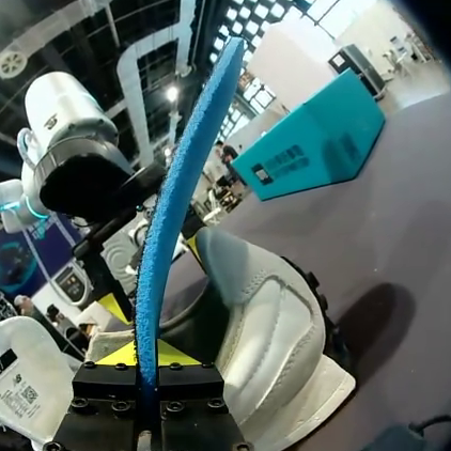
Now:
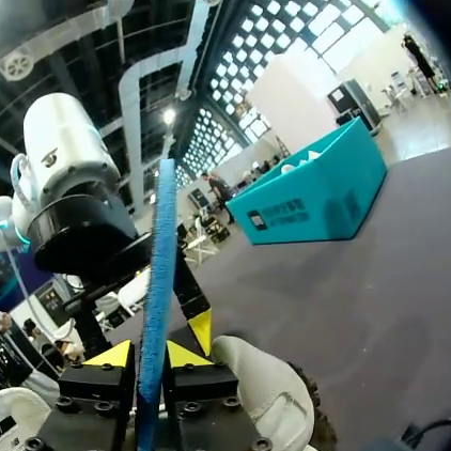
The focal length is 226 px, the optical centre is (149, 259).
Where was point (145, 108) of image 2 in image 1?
[147, 88]
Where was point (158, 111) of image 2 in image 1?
[160, 90]
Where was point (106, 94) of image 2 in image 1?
[105, 78]
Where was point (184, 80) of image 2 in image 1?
[182, 57]
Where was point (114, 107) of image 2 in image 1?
[116, 90]
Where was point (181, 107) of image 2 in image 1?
[183, 83]
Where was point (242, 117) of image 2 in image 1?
[245, 88]
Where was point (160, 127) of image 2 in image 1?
[165, 105]
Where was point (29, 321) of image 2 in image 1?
[52, 307]
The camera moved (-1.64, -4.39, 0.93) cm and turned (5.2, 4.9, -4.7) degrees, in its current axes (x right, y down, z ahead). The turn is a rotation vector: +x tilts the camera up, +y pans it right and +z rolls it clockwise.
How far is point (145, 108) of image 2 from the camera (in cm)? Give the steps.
Match in image 1: (147, 88)
Lens distortion: too large to triangulate
Depth ≈ 580.7 cm
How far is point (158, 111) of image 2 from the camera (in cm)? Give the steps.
Match in image 1: (160, 90)
Lens distortion: too large to triangulate
Depth ≈ 618.3 cm
